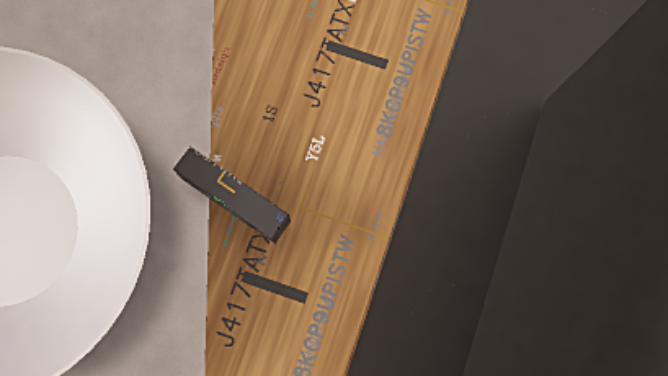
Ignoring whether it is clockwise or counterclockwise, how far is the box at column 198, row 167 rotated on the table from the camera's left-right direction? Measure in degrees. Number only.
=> 35
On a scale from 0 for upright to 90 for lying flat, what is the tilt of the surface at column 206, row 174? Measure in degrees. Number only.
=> 90
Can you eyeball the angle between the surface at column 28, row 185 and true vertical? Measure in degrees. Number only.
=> 90
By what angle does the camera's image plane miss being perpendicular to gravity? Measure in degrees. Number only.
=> 11
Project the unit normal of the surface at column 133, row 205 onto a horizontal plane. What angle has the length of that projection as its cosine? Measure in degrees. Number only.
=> 47
